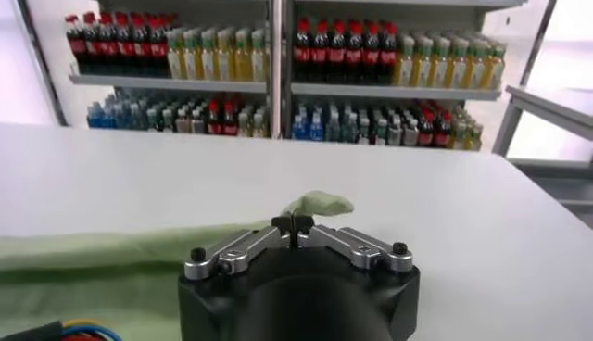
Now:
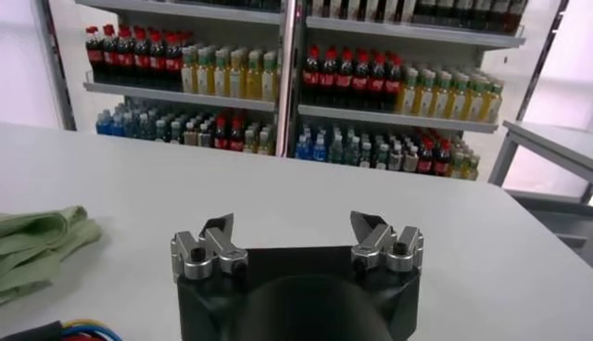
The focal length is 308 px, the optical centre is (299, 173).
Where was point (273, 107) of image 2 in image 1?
[265, 87]
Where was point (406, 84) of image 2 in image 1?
[402, 54]
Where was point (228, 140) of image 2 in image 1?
[222, 125]
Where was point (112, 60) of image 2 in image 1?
[95, 50]
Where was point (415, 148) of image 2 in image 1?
[415, 121]
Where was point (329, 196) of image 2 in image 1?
[317, 178]
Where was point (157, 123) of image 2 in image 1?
[149, 113]
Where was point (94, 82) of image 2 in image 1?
[80, 74]
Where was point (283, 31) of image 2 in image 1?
[272, 5]
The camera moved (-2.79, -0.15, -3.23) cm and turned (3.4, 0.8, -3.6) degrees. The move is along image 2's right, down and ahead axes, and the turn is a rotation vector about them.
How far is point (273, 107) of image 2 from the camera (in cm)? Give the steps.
In image 1: (265, 87)
Lens distortion: small
Without the rotation = (265, 87) rotated by (-3.4, -0.8, 3.6) degrees = (266, 104)
Disparity in x = 266 − 273 = -7 px, too small to triangulate
Depth ≈ 138.9 cm
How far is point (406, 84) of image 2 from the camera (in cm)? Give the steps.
In image 1: (402, 54)
Lens distortion: small
Without the rotation = (402, 54) rotated by (-3.4, -0.8, 3.6) degrees = (402, 81)
Disparity in x = 402 − 406 = -4 px, too small to triangulate
Depth ≈ 132.4 cm
